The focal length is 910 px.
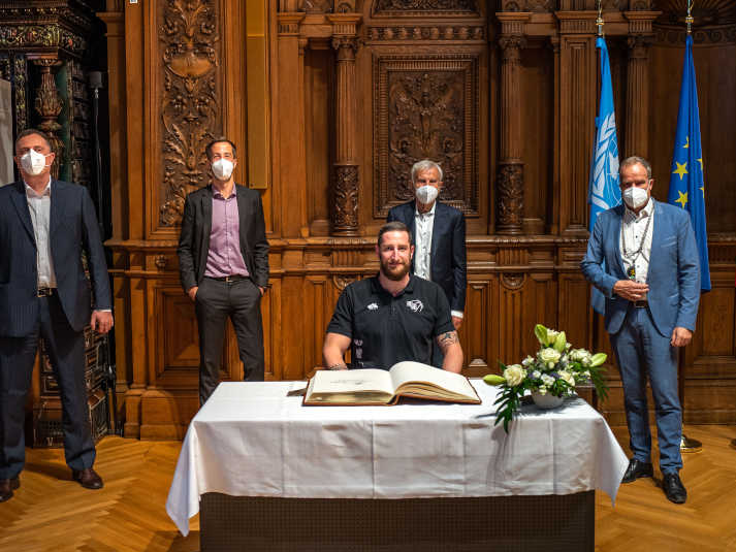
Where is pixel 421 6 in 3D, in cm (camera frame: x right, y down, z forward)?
(36, -180, 609)

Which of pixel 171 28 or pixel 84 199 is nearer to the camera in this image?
pixel 84 199

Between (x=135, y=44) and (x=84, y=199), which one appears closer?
(x=84, y=199)

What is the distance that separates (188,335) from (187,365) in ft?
0.63

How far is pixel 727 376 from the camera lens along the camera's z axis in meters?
5.93

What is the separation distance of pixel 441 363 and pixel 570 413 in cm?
97

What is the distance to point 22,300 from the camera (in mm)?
4686

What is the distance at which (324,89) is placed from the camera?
611 cm

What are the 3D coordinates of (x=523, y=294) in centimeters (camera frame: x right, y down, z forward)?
(102, 12, 594)

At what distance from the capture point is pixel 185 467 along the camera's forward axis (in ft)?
9.90

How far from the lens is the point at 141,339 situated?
5.88m

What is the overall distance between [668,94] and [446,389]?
3.86m

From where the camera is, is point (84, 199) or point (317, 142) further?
point (317, 142)

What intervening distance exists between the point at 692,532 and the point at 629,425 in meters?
0.84

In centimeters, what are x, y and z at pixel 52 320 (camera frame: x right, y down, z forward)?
(-163, 23, 477)

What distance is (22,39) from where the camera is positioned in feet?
18.2

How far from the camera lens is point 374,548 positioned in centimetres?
312

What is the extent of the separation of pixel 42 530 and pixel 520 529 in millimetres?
2295

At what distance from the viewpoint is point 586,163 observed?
5.91 meters

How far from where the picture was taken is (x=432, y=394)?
10.4 feet

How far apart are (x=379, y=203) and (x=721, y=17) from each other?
2653 mm
